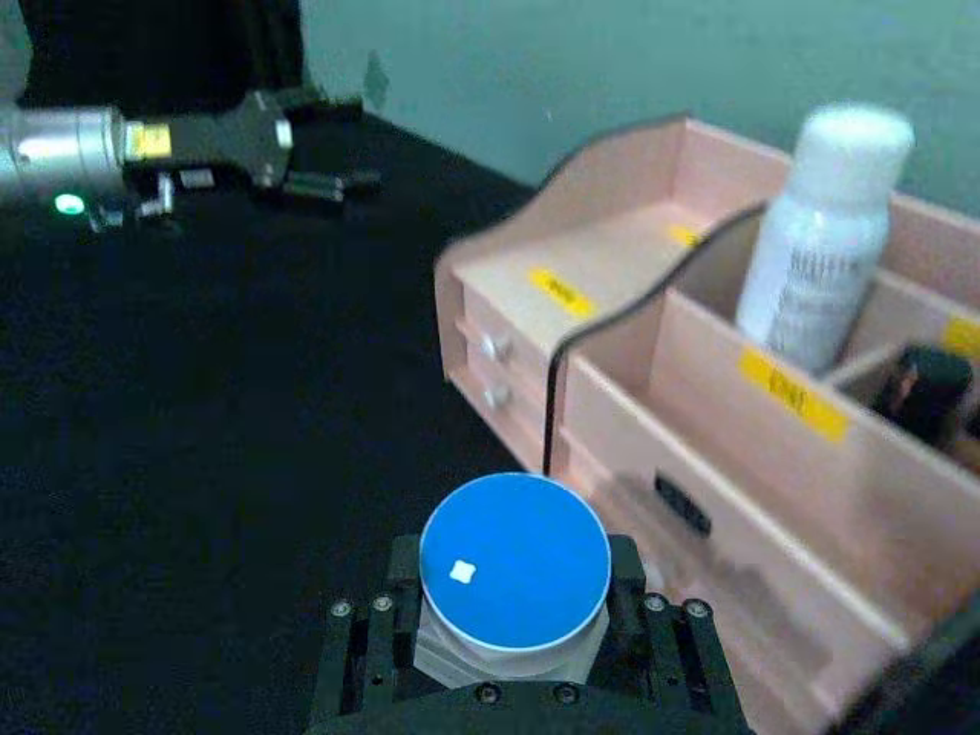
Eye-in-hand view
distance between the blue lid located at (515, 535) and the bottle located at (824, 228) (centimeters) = 16.3
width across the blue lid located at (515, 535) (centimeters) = 4.5
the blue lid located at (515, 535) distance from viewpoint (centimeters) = 14.9
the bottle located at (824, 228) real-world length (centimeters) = 9.6
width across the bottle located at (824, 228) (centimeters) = 4.2
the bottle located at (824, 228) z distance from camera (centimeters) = 21.8
